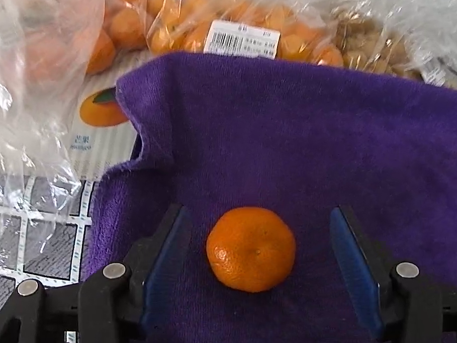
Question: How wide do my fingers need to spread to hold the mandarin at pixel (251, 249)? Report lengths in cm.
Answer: Approximately 4.2 centimeters.

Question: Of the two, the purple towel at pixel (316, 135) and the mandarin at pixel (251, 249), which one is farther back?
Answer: The purple towel.

